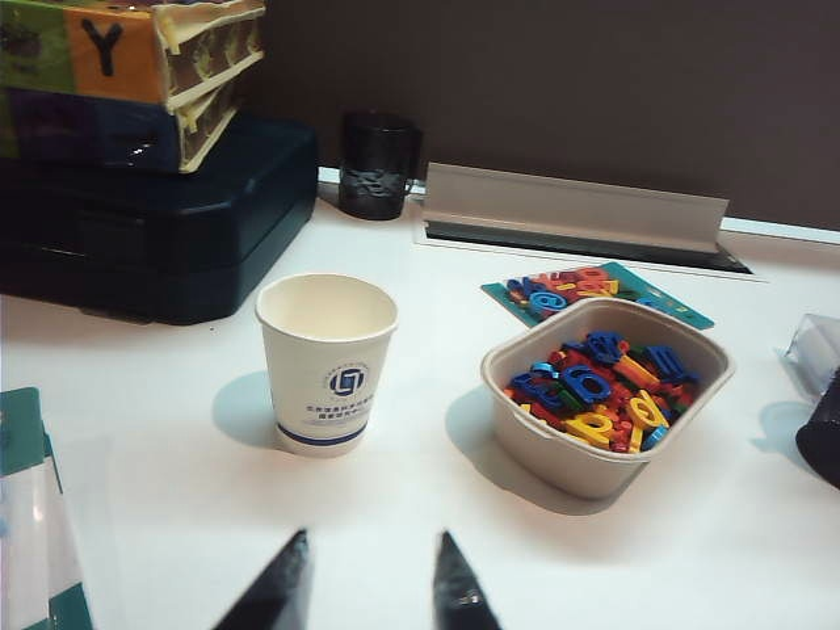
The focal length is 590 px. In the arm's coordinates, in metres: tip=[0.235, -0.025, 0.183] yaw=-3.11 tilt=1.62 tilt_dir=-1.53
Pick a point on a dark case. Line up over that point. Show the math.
Dark case: pixel (158, 223)
Spot straight below the gripper: below the image
Error right in the image: about -0.164 m
Error up in the image: about 0.304 m
Image right, in the arm's axes = (cos(yaw), sin(yaw)) = (cos(-3.11), sin(-3.11)) = (-1.000, -0.032)
Image up, in the arm's axes = (-sin(yaw), cos(yaw)) = (0.032, -1.000)
Move = error right * image right + error up * image up = -0.164 * (-1.000, -0.032) + 0.304 * (0.032, -1.000) = (0.174, -0.299) m
Goal = tip + move = (0.235, -0.025) + (0.174, -0.299) = (0.409, -0.324) m
Length of the move = sqrt(0.174^2 + (-0.299)^2) = 0.346 m
Lined up to begin with (within 0.02 m)? 0.346 >= 0.02, so no
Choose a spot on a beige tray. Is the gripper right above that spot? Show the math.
Beige tray: pixel (515, 421)
Spot straight below the gripper: below the image
Error right in the image: about 0.066 m
Error up in the image: about 0.203 m
Image right, in the arm's axes = (cos(yaw), sin(yaw)) = (cos(-3.11), sin(-3.11)) = (-1.000, -0.032)
Image up, in the arm's axes = (-sin(yaw), cos(yaw)) = (0.032, -1.000)
Move = error right * image right + error up * image up = 0.066 * (-1.000, -0.032) + 0.203 * (0.032, -1.000) = (-0.060, -0.205) m
Goal = tip + move = (0.235, -0.025) + (-0.060, -0.205) = (0.175, -0.230) m
Length of the move = sqrt((-0.060)^2 + (-0.205)^2) = 0.214 m
Lined up (within 0.02 m)? 0.214 >= 0.02, so no
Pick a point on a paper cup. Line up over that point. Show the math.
Paper cup: pixel (330, 361)
Spot straight below the gripper: below the image
Error right in the image: about -0.034 m
Error up in the image: about 0.185 m
Image right, in the arm's axes = (cos(yaw), sin(yaw)) = (cos(-3.11), sin(-3.11)) = (-1.000, -0.032)
Image up, in the arm's axes = (-sin(yaw), cos(yaw)) = (0.032, -1.000)
Move = error right * image right + error up * image up = -0.034 * (-1.000, -0.032) + 0.185 * (0.032, -1.000) = (0.040, -0.184) m
Goal = tip + move = (0.235, -0.025) + (0.040, -0.184) = (0.275, -0.209) m
Length of the move = sqrt(0.040^2 + (-0.184)^2) = 0.188 m
Lined up to begin with (within 0.02 m)? 0.188 >= 0.02, so no
